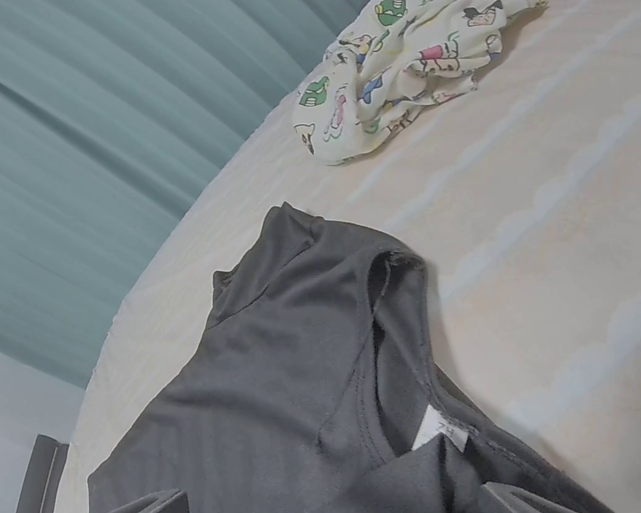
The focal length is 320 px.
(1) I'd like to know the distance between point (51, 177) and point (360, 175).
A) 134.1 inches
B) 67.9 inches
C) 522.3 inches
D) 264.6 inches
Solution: B)
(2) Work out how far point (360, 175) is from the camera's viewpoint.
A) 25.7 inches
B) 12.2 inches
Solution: B)
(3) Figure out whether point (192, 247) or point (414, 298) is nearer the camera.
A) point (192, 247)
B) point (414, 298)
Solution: B)
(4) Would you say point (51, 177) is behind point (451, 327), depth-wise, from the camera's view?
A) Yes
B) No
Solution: A)
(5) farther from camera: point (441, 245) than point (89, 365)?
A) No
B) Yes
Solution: A)
